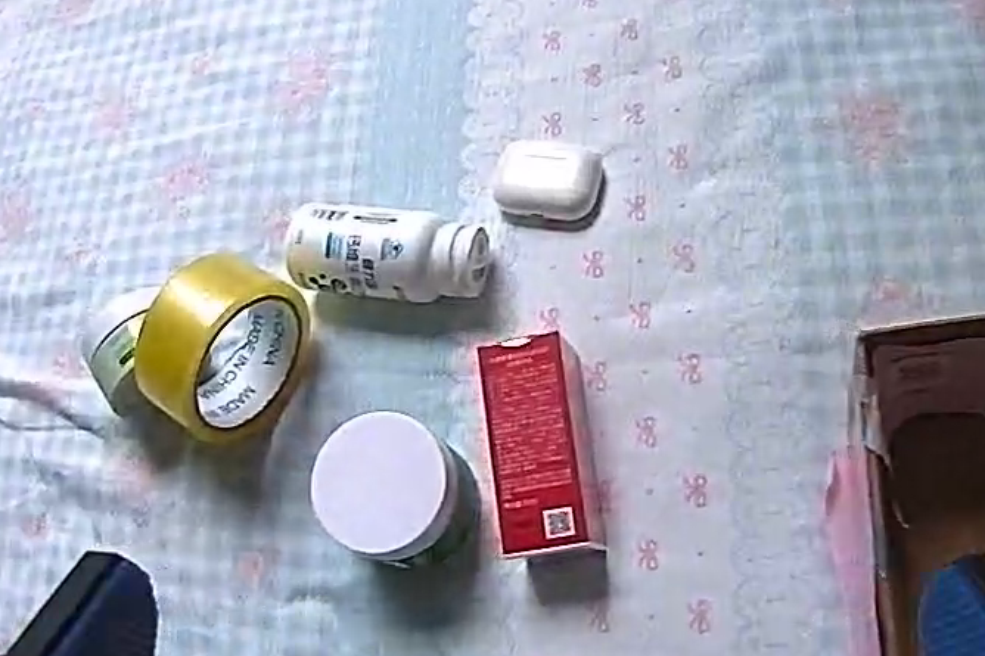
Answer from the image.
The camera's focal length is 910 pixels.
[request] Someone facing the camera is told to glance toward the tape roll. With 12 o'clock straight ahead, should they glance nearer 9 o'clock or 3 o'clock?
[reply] 3 o'clock
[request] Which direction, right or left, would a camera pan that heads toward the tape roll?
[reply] left
